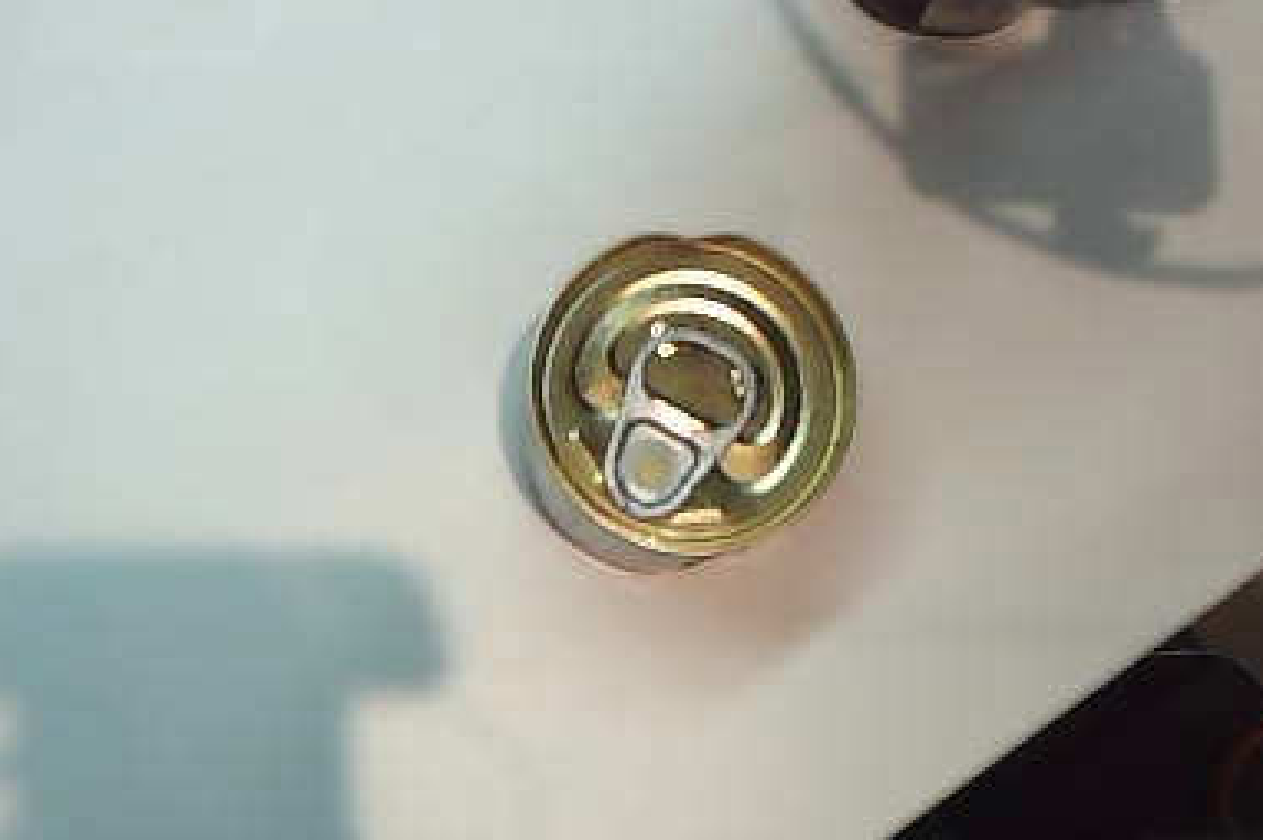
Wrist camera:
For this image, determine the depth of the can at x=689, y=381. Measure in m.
0.248 m, roughly.
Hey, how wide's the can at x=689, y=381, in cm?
I'd estimate 5.4 cm.
